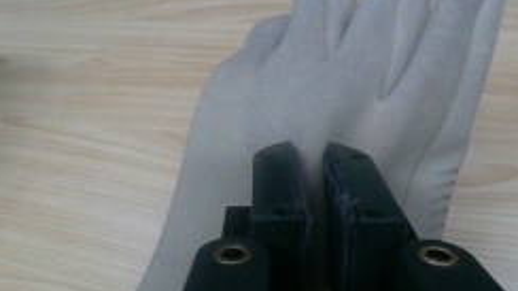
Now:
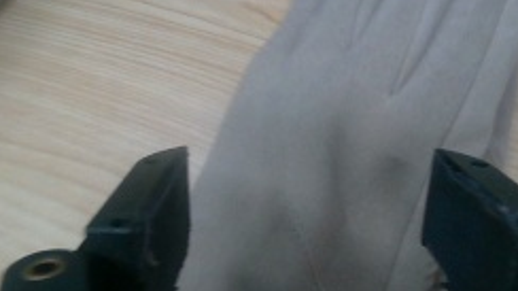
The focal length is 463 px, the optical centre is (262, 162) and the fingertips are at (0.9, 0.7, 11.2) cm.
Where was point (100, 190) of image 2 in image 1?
out of view
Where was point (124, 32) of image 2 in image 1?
[68, 166]
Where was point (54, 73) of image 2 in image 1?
[10, 207]
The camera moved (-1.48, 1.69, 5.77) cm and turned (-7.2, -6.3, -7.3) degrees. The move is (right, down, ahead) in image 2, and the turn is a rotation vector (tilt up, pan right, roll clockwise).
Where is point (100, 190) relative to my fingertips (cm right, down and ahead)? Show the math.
In image 1: out of view, so can't triangulate
Estimated depth: about 17.5 cm
Right of the camera = (x - centre x) * depth / focal length = (100 - 262) * 17.5 / 463 = -6.1 cm
Down from the camera = (y - centre y) * depth / focal length = (190 - 162) * 17.5 / 463 = 1.1 cm
From the fingertips = (right, down, depth) - fingertips = (-6.1, 1.1, 17.5) - (0.9, 0.7, 11.2) = (-7.0, 0.4, 6.3) cm
Between the fingers? no
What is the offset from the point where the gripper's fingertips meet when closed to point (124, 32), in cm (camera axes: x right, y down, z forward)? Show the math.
In image 1: (68, 166)
Lens distortion: small
With the camera's turn undone = (68, 166) rotated by (7.2, 6.3, 7.3) degrees = (128, 88)
Disparity in y = 88 - 32 = 56 px
Pixels from centre = 88 - 162 = -74 px
Depth = (focal length * move down - pixels from centre * move ahead) / disparity = (463 * 1.69 - (-74) * 5.77) / 56 = (782.47 - (-426.98)) / 56 = 1209.45 / 56 = 21.6 cm
Right of the camera = (x - centre x) * depth / focal length = (124 - 262) * 21.6 / 463 = -6.4 cm
Down from the camera = (y - centre y) * depth / focal length = (32 - 162) * 21.6 / 463 = -6.1 cm
From the fingertips = (right, down, depth) - fingertips = (-6.4, -6.1, 21.6) - (0.9, 0.7, 11.2) = (-7.3, -6.8, 10.4) cm
Between the fingers? no
